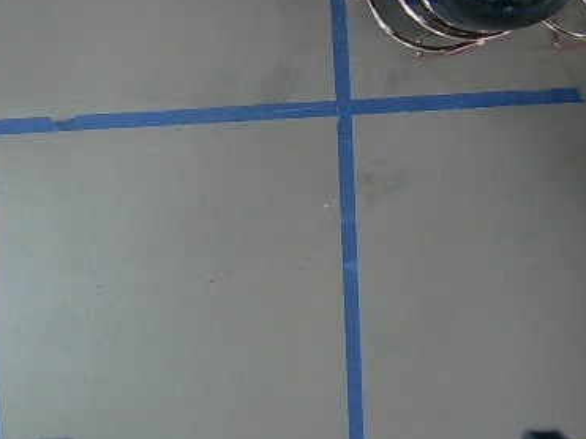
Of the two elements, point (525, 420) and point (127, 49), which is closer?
point (127, 49)

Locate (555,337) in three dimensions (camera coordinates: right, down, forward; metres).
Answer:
(0.173, 0.077, 0.501)

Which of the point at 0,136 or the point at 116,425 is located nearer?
the point at 0,136

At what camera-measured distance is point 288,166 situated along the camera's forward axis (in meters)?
0.474

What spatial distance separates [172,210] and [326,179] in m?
0.102

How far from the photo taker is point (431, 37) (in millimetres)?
467

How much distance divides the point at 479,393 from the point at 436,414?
3.1 cm

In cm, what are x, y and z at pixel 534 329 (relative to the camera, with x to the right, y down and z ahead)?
(15.9, 7.2, 50.0)

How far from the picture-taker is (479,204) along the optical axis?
1.594 ft

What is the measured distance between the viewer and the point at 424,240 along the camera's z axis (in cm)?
48.7

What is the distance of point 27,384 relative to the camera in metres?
0.483

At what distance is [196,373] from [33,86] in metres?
0.217

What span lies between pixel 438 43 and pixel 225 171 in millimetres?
160

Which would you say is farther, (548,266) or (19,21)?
(548,266)

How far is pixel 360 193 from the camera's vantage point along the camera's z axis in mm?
480

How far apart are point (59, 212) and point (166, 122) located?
9.2 cm

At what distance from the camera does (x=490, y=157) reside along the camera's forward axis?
48.2 centimetres

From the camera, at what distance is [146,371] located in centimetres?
48.7

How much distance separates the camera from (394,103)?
47.3cm

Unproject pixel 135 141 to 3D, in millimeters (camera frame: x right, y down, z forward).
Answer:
(-102, -51, 466)

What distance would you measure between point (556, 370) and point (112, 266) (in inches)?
11.91
